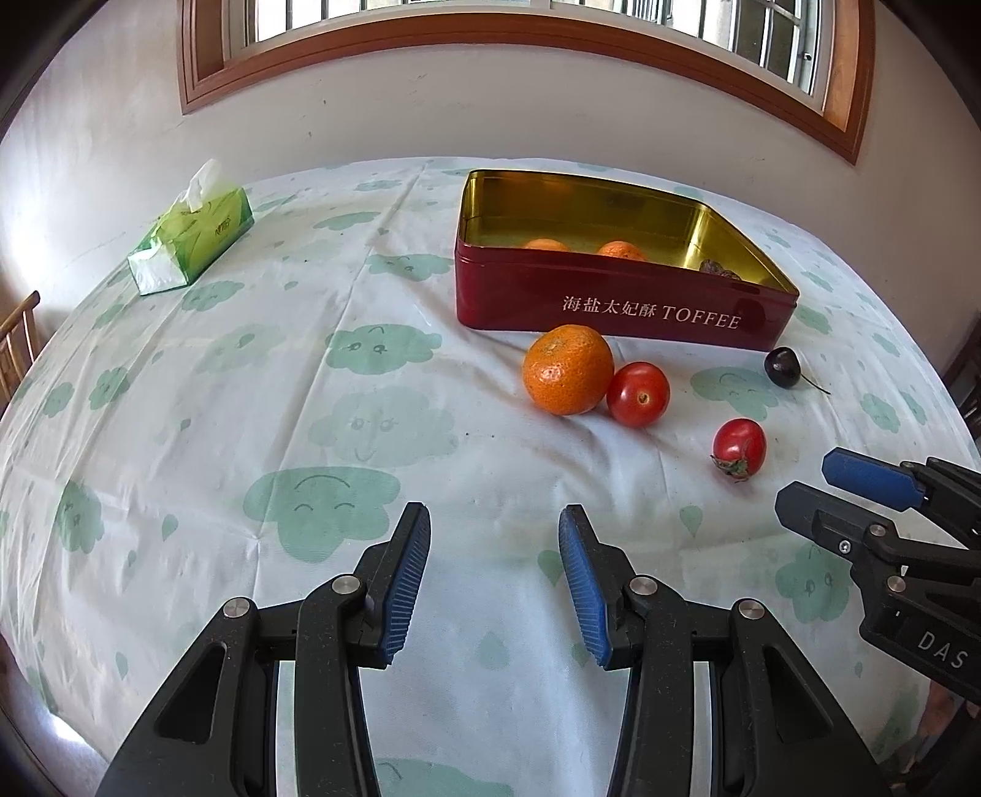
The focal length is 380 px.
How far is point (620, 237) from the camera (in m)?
0.317
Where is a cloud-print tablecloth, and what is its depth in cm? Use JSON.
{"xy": [307, 430], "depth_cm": 16.4}
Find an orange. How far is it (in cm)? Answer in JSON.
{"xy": [568, 369], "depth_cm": 15.3}
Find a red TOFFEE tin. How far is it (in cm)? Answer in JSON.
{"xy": [620, 307], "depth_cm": 20.2}
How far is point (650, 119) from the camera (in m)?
0.502
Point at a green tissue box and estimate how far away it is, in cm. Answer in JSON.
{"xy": [190, 246], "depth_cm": 24.5}
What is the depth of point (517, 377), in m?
0.190
